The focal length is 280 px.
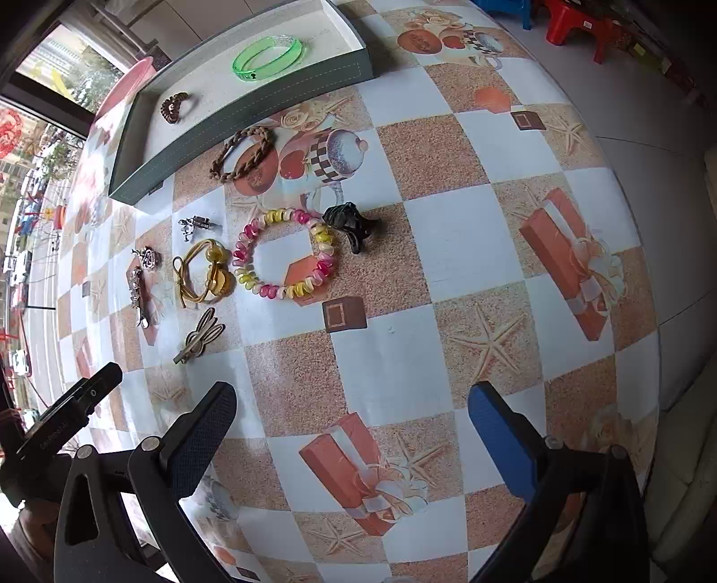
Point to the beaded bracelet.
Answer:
(287, 254)

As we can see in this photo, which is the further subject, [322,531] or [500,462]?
[322,531]

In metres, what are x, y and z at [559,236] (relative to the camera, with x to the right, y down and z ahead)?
(0.138, -0.046, 0.140)

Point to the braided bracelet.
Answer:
(244, 153)

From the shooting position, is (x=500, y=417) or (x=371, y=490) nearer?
(x=500, y=417)

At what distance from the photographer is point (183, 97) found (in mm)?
211

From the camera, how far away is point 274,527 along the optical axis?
16.8 centimetres

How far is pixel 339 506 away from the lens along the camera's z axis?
16.0 cm

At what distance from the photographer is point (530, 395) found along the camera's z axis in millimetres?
141

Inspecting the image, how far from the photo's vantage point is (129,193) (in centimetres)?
20.4

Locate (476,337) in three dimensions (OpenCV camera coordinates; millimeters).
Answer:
(74, 18, 151)

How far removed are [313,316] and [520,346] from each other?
0.431 ft

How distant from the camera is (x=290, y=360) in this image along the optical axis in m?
0.17

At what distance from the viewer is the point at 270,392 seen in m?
0.18

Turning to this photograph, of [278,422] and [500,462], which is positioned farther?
[278,422]

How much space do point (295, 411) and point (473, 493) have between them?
136 millimetres

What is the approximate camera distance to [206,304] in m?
0.19

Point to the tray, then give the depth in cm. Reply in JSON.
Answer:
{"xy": [233, 121], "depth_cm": 18.3}

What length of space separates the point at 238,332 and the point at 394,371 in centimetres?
11.0

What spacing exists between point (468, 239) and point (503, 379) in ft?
0.29
